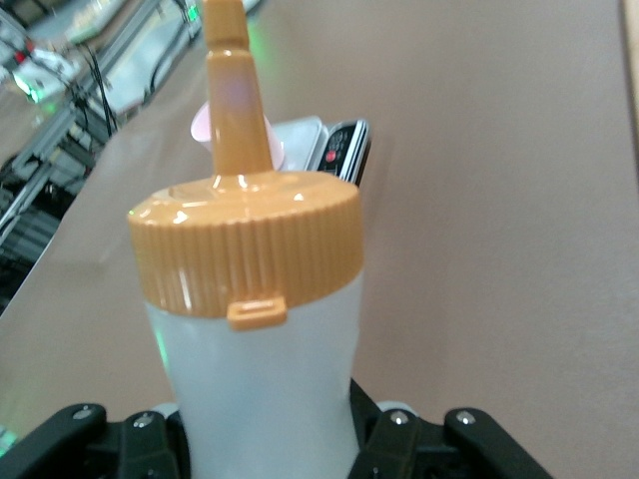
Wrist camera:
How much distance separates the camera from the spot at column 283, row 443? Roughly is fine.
Roughly 10 centimeters.

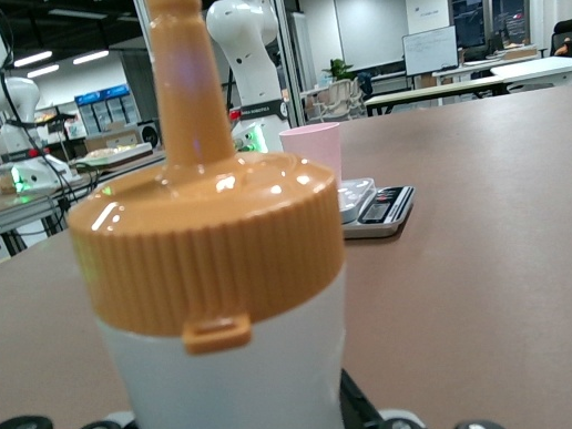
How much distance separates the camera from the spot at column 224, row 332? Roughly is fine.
Roughly 8 centimeters.

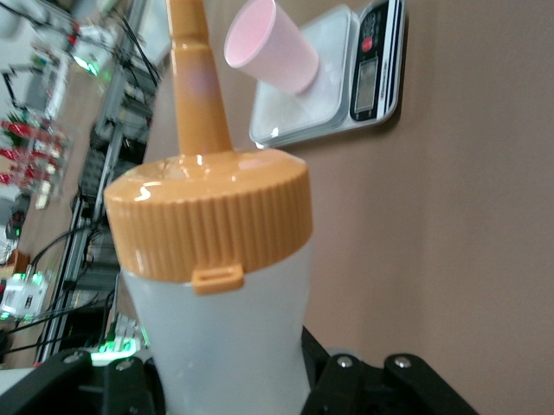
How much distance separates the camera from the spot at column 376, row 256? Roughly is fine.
Roughly 31 centimeters.

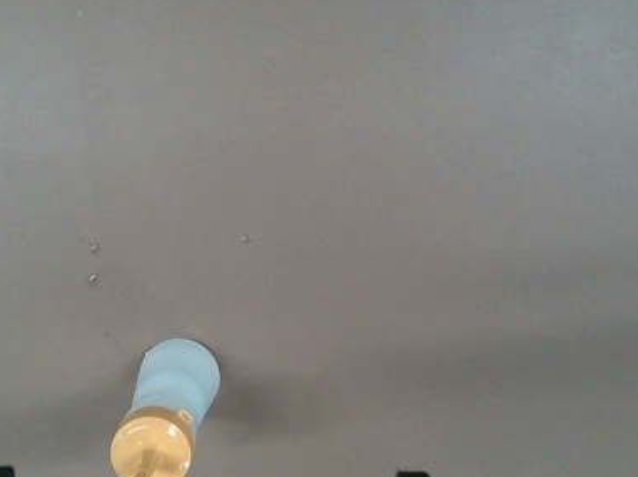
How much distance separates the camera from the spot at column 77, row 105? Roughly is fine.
Roughly 53 centimeters.

